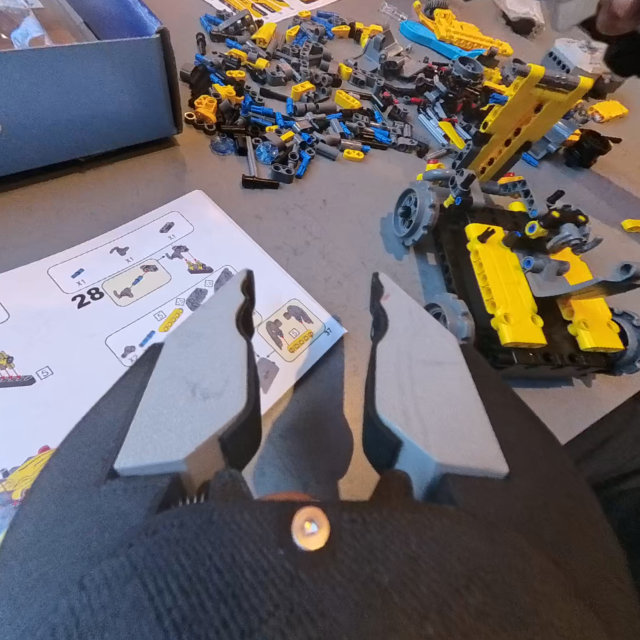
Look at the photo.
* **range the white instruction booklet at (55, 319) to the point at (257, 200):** 12.5cm
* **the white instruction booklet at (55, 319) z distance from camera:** 14.0cm
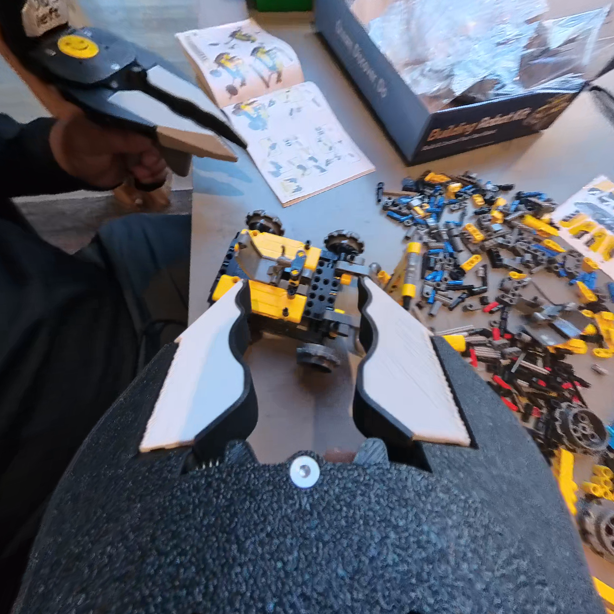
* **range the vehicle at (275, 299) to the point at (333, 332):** 5.3cm
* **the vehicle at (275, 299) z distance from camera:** 20.8cm
